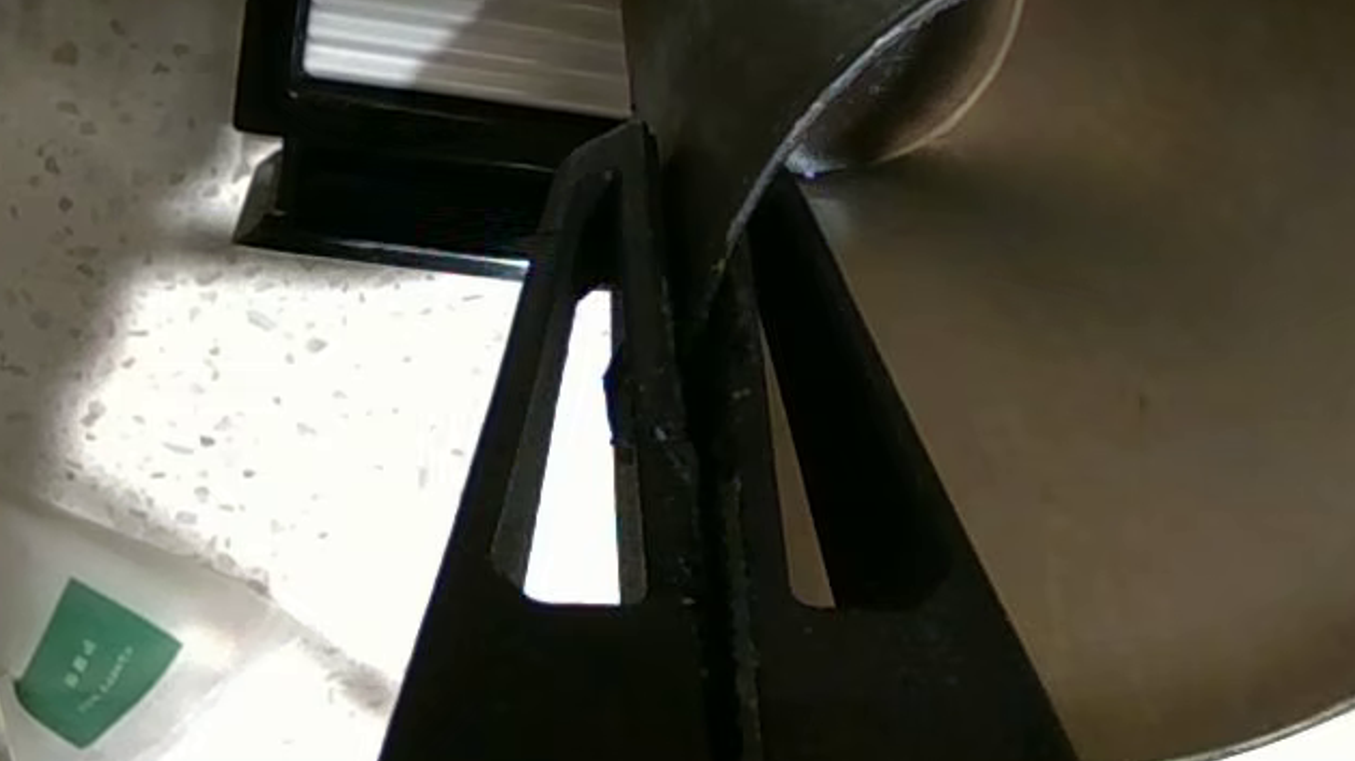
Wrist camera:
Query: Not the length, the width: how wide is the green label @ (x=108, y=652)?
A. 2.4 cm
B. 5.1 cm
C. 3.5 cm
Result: A.
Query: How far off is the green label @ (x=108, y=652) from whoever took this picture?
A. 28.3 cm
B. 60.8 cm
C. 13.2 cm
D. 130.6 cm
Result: A.
